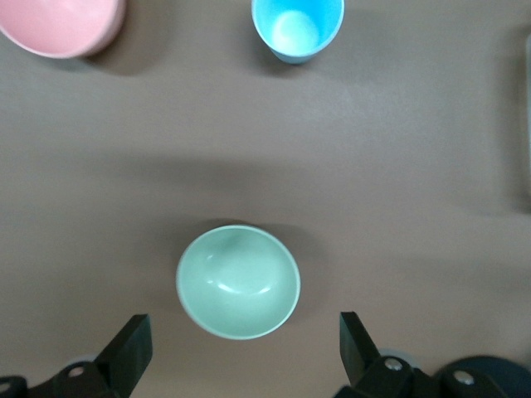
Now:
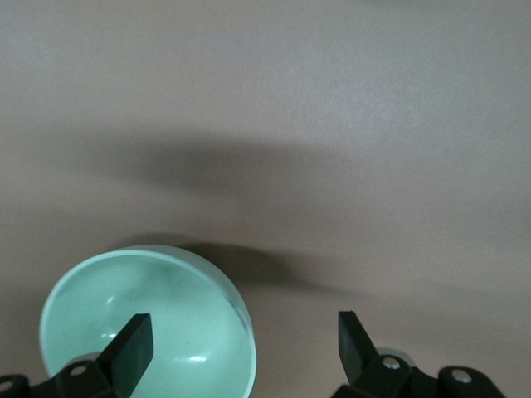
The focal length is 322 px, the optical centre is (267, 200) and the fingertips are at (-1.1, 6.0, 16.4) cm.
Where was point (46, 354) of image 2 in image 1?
[183, 296]
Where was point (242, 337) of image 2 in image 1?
[288, 273]
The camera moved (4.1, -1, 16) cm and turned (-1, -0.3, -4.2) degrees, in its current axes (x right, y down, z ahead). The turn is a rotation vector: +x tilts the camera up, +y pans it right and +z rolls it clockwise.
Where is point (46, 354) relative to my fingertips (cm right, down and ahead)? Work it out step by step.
Same point in image 1: (183, 296)
Lens distortion: small
Without the rotation = (183, 296) rotated by (1, 0.3, 4.2) degrees = (179, 283)
Disparity in x = 179 - 46 = 133 px
Pixels from centre = 179 - 267 = -88 px
Depth = (focal length * move right - pixels from centre * move ahead) / disparity = (322 * 4.1 - (-88) * 16) / 133 = (1320.2 - (-1408)) / 133 = 2728.2 / 133 = 20.5 cm
Right of the camera: about -14.2 cm
Down from the camera: about 9.9 cm
From the fingertips = (right, down, depth) - fingertips = (-14.2, 9.9, 20.5) - (-1.1, 6.0, 16.4) = (-13.1, 3.9, 4.1) cm
Between the fingers? no
